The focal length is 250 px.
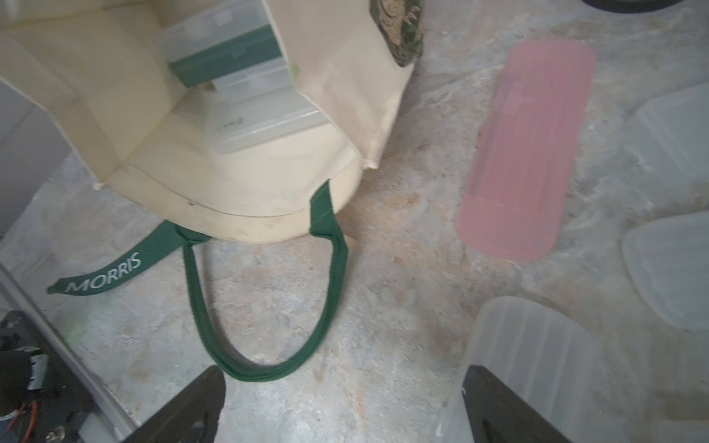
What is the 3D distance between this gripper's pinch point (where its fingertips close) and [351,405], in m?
0.146

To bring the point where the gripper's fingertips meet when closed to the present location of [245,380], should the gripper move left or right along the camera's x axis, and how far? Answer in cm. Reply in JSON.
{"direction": "left", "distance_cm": 9.3}

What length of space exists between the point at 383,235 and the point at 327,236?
2.26 inches

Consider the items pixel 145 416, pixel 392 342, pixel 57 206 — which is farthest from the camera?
pixel 57 206

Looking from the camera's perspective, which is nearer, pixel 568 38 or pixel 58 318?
pixel 568 38

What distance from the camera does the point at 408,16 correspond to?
245 mm

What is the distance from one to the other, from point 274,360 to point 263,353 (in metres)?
0.013

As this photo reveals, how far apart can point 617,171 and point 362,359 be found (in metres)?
0.271

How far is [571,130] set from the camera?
236mm

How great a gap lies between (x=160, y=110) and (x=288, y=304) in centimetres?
26.7

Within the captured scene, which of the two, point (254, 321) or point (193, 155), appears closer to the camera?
point (254, 321)

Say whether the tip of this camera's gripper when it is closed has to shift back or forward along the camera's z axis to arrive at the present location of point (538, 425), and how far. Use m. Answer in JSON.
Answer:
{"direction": "back", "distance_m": 0.031}

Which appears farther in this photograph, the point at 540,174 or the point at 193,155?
the point at 193,155

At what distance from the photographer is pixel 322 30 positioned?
0.530 feet

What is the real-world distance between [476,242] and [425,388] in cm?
12.2

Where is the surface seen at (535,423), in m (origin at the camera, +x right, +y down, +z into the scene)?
(0.049, 0.047, 0.064)

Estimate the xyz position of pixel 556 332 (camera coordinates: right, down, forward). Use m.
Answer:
(0.163, 0.074, 0.192)

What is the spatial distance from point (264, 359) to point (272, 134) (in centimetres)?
24.2

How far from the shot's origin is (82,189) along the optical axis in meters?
0.391

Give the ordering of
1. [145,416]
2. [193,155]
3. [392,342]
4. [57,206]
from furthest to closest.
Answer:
[57,206] → [193,155] → [145,416] → [392,342]

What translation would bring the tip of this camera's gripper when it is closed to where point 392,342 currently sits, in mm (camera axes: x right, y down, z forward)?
(40, 41, 123)

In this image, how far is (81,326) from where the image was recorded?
12.10 inches

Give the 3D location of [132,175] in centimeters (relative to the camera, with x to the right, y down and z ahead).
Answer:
(-21.6, -5.2, 25.1)

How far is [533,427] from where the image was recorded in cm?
6.3

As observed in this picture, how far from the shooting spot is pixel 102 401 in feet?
0.871

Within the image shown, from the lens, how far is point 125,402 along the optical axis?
0.857 feet

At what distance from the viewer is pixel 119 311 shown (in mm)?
301
